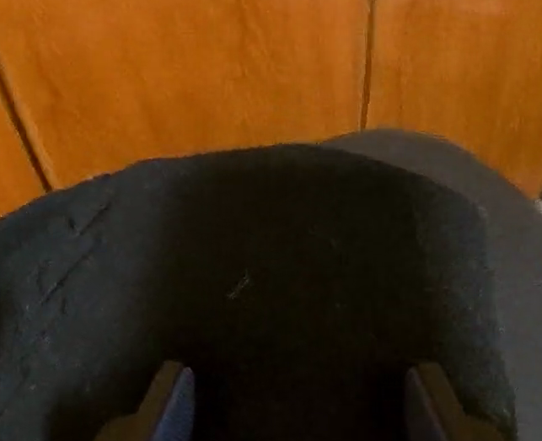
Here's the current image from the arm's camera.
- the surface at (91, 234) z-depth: 15.2cm
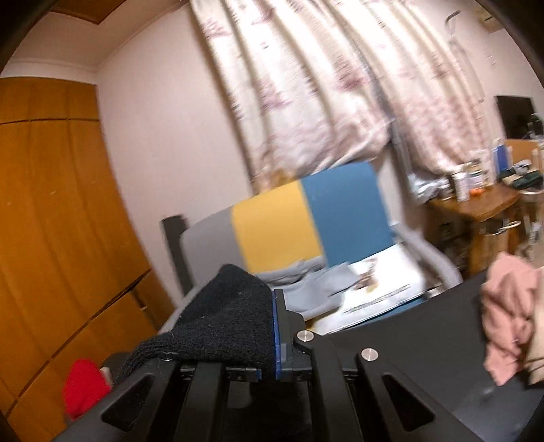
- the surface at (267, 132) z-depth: 101.5cm
